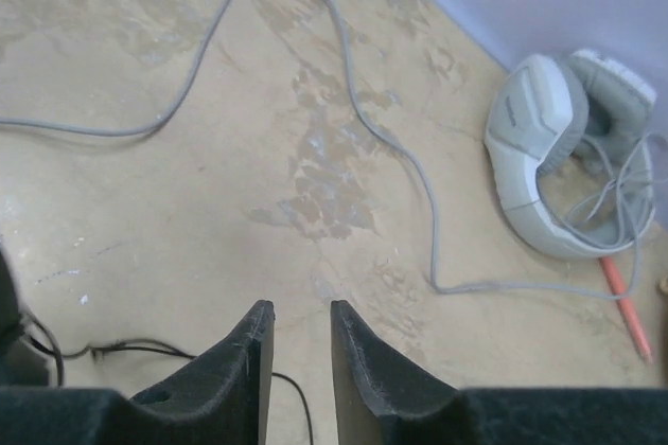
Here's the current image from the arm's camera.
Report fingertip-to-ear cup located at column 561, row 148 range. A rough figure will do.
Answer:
0.37 metres
